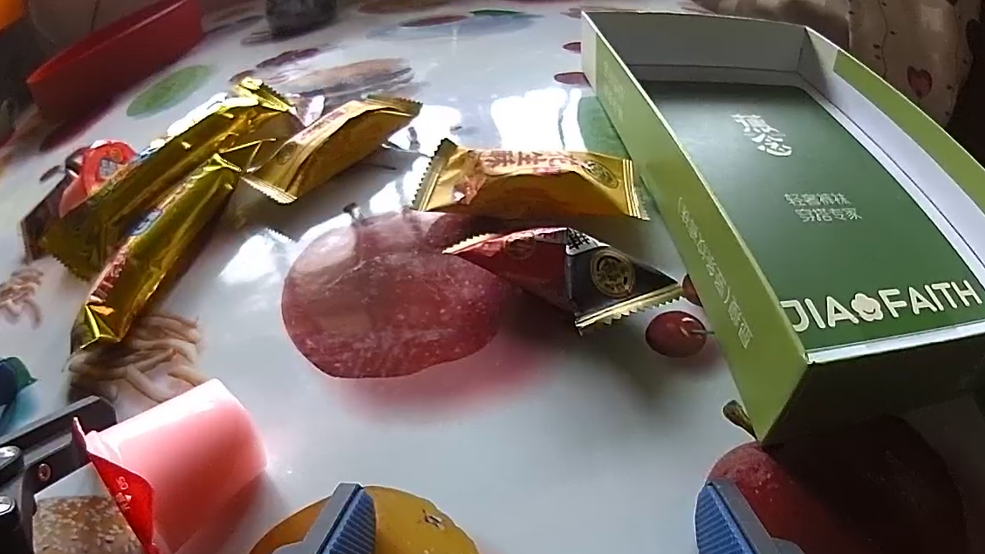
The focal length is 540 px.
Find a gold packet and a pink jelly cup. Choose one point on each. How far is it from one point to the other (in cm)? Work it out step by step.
Gold packet: pixel (496, 182), depth ≈ 17.7 cm
Pink jelly cup: pixel (176, 462), depth ≈ 10.1 cm
Offset in the image plane ≈ 10.7 cm
Depth offset = 17.7 - 10.1 = 7.6 cm
Distance = √(offset in the image plane² + depth offset²) = √(10.7² + 7.6²) = 13.1 cm
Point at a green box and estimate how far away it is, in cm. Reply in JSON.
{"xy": [865, 273], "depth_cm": 16.6}
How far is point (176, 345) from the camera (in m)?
0.156
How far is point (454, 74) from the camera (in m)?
0.278
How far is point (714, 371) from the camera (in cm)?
14.6
